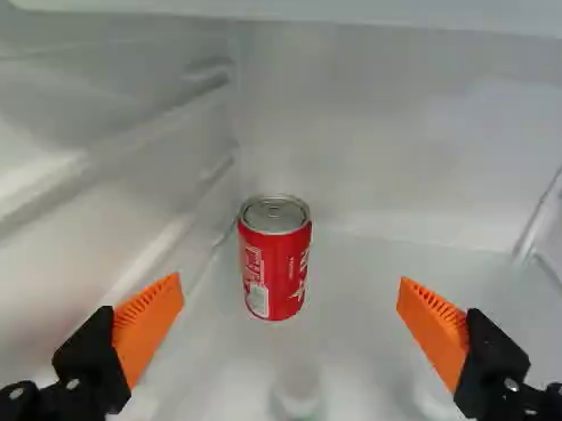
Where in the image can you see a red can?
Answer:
x=274, y=258
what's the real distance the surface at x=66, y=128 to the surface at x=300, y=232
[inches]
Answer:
5.6 inches
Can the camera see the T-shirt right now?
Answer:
no
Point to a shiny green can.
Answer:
not visible
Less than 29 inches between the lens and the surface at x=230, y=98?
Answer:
yes
